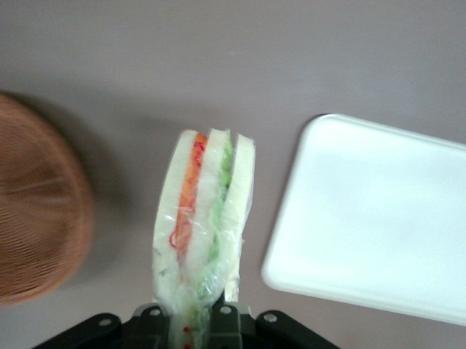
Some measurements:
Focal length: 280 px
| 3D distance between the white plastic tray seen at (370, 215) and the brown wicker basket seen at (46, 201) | 449 mm |
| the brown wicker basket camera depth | 379 mm |
